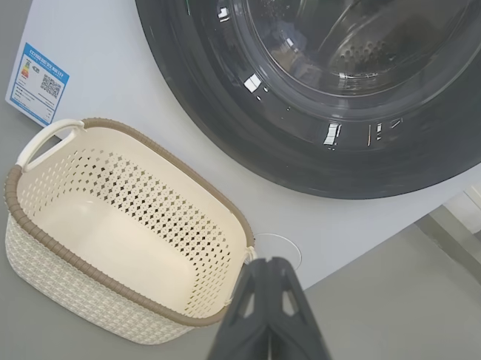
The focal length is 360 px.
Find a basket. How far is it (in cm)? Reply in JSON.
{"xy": [129, 239], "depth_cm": 56.2}
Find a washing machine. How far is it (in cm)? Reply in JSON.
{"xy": [340, 70], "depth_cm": 46.0}
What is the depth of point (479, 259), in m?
1.551
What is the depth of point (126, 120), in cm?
50.8
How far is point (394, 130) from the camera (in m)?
0.439
